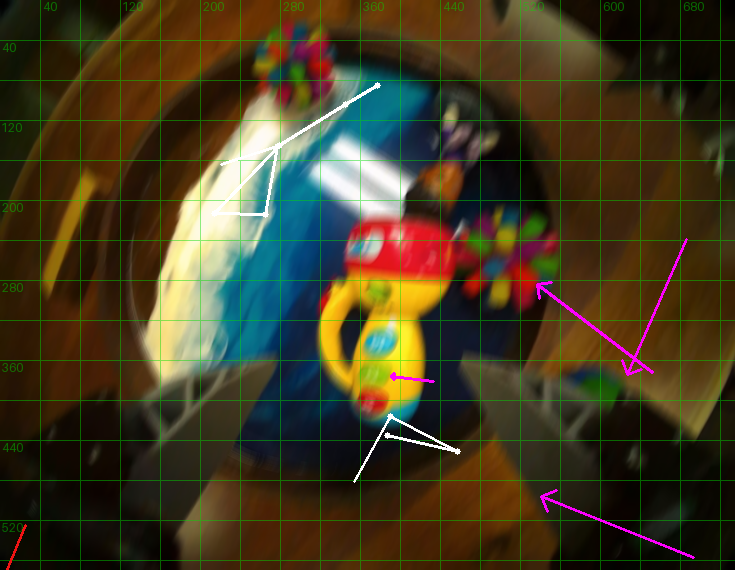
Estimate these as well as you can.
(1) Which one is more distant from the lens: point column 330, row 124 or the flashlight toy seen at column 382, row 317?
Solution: Point column 330, row 124 is more distant.
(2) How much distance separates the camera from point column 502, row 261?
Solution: Its depth is about 17.9 cm.
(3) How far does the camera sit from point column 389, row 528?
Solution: I'd estimate 24.3 cm.
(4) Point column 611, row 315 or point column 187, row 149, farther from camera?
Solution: Point column 187, row 149, by depth.
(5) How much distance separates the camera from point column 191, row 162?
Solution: 26.7 cm.
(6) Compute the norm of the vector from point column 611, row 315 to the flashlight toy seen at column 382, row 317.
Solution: ~22.5 cm
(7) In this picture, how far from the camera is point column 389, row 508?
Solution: Close to 24.5 cm.
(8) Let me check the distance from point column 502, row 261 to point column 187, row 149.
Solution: I'd say 32.3 cm.
